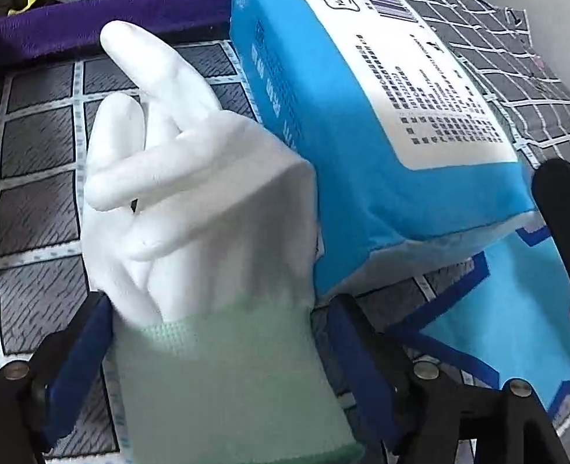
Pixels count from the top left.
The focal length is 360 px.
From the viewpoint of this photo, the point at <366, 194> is 9.1 centimetres away.
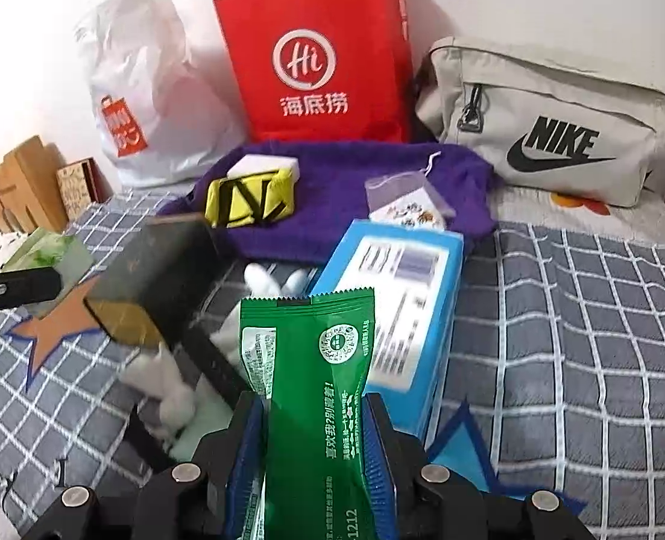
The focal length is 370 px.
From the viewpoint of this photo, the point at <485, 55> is 36.5 centimetres away.
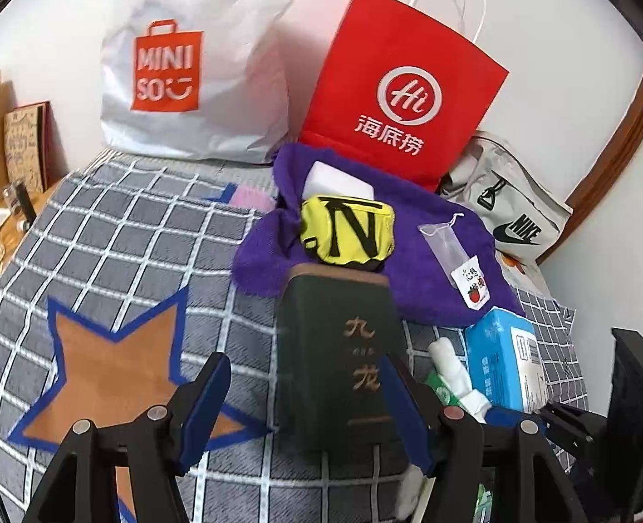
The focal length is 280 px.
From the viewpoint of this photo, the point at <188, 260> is 22.5 centimetres away.
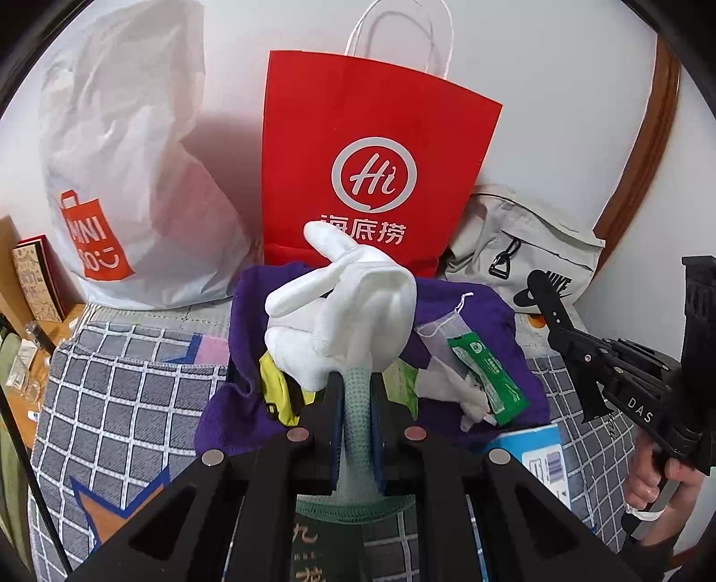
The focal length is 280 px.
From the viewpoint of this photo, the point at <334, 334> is 11.4 centimetres away.
